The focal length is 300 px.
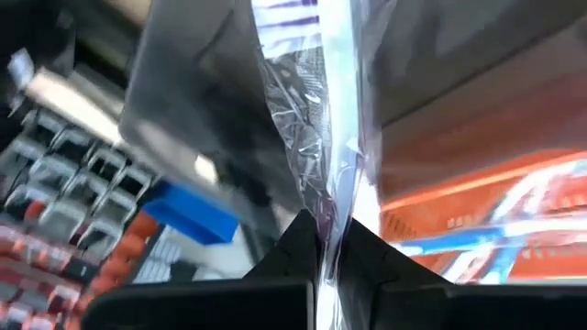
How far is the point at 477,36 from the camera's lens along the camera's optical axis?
0.142 m

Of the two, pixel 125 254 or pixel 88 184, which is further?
pixel 125 254

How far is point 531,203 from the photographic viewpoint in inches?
6.03

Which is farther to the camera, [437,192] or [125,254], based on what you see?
[125,254]

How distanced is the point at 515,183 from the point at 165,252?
2.343 metres

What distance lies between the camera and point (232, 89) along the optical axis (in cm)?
20.5

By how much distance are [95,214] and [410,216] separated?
1741mm

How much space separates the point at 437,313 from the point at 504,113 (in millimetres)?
155

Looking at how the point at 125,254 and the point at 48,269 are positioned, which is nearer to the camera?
the point at 48,269

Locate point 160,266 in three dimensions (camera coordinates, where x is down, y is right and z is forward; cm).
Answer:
(70.5, -96.7, 211.8)

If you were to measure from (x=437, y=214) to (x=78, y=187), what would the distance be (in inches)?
69.83

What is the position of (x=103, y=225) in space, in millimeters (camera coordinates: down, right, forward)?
(299, -1007, 1540)

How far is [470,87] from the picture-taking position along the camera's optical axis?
6.46 inches

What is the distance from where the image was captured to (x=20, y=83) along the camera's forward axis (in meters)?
0.161

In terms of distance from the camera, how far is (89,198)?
1516mm

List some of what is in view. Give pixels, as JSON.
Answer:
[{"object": "thin toothbrush", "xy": [335, 137]}]

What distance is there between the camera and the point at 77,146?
151.5 cm

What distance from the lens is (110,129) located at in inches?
12.18
